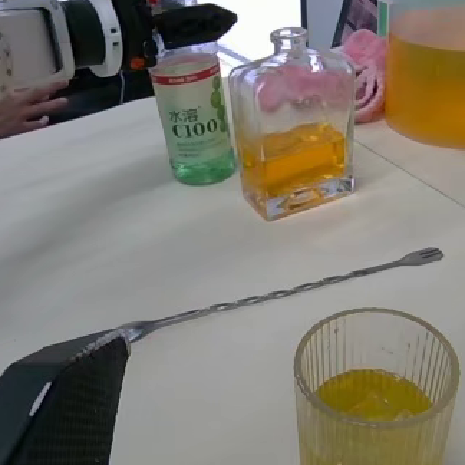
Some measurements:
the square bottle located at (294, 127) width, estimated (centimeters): 10.0
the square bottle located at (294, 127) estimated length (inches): 5.8
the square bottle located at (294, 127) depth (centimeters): 45.4
